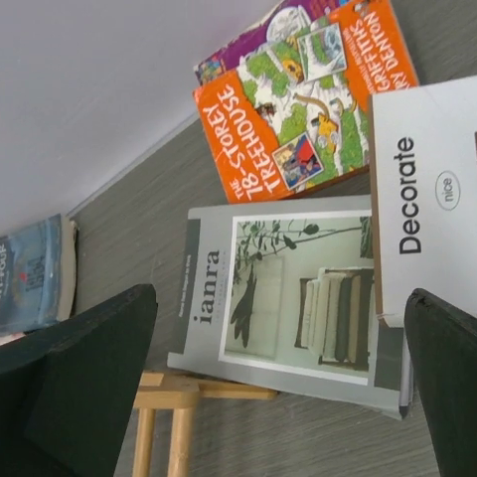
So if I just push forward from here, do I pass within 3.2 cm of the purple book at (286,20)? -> nope
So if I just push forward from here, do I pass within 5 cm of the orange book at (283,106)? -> nope
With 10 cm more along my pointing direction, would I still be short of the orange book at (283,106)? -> yep
